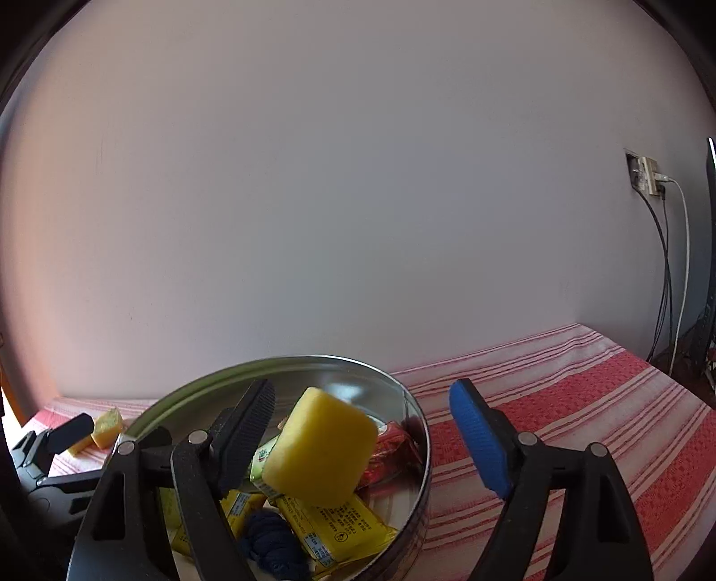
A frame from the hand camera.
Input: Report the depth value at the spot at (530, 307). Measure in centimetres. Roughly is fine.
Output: About 41 cm.
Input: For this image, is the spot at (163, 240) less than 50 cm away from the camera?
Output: Yes.
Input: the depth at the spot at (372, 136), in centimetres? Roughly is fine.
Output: About 33 cm.
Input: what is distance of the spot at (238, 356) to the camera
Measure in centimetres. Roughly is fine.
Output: About 41 cm.
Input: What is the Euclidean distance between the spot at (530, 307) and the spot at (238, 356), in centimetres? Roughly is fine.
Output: About 50 cm.
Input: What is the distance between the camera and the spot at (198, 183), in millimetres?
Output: About 332 mm.
